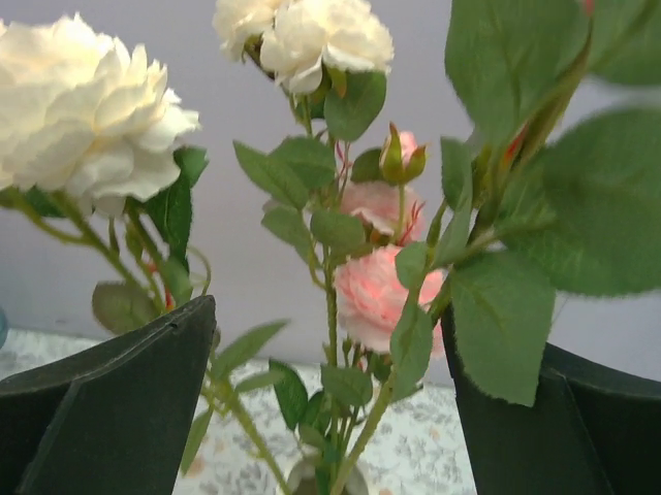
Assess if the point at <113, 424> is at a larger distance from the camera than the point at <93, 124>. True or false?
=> false
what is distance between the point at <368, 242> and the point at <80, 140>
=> 16.6 cm
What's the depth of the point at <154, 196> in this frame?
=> 14.8 cm
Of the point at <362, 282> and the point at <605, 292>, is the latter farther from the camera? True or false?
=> false
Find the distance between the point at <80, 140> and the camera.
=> 11.4 cm
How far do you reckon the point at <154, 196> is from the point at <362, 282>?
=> 12.1 cm
